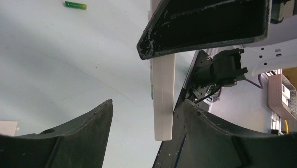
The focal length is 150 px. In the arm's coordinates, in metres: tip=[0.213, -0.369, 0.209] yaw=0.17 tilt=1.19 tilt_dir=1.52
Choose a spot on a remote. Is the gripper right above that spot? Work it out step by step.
Remote: at (163, 98)
Going straight down, the gripper lands at: (148, 103)
Offset right in the image ≈ 0.007 m
Offset up in the image ≈ 0.003 m
Image right, in the arm's axes = (cos(yaw), sin(yaw)) = (cos(0.17), sin(0.17)) = (0.986, 0.169)
Image up, in the arm's axes = (-sin(yaw), cos(yaw)) = (-0.169, 0.986)
Move = offset right × image right + offset up × image up = 0.007 × (0.986, 0.169) + 0.003 × (-0.169, 0.986) = (0.006, 0.004) m
Target = tip + move = (0.213, -0.369) + (0.006, 0.004) = (0.219, -0.365) m
Length of the move = √(0.006² + 0.004²) = 0.007 m
Lined up (within 0.02 m)? 0.007 < 0.02, so yes
